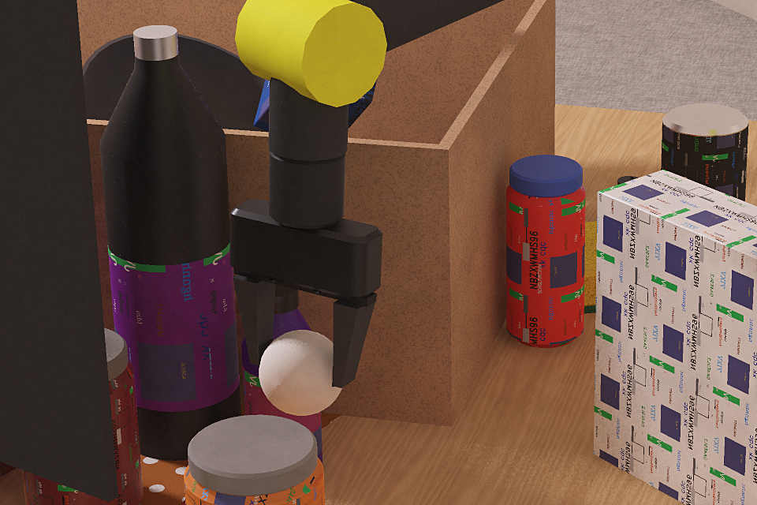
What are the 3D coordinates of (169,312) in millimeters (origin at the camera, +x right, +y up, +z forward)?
(-147, -42, 1556)

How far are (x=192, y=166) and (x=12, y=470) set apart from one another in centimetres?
26.8

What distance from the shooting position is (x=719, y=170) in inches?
74.72

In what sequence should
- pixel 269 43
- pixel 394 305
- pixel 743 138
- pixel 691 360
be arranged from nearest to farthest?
pixel 269 43 < pixel 691 360 < pixel 394 305 < pixel 743 138

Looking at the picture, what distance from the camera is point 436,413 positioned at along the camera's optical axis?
1.64 m

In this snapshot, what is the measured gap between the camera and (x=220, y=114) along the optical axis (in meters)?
1.81

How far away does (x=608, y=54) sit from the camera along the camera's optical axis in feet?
16.66

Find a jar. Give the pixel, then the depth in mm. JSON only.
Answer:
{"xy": [545, 251], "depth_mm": 1718}

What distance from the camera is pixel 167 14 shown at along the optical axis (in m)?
2.00

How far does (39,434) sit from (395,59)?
2.441 ft

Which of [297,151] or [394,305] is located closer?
[297,151]

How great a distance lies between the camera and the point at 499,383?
170.5 centimetres

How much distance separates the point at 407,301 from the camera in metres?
1.61

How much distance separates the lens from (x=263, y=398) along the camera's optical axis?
1542mm

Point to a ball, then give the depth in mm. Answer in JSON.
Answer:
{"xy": [299, 372], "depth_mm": 1434}

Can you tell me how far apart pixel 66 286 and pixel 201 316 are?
1.060 feet

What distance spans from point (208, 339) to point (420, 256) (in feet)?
0.54

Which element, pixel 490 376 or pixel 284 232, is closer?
pixel 284 232

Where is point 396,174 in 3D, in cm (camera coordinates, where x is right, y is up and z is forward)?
(1.3, 5.5, 157.2)
